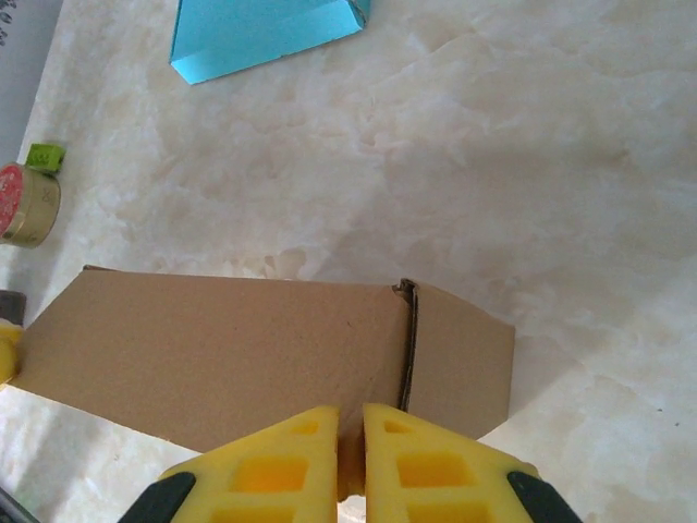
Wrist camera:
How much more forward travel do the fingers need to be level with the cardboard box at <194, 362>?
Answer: 3.2 cm.
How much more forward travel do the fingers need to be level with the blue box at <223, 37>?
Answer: 34.7 cm.
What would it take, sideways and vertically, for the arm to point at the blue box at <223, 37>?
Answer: Left 10.7 cm / up 9.0 cm.
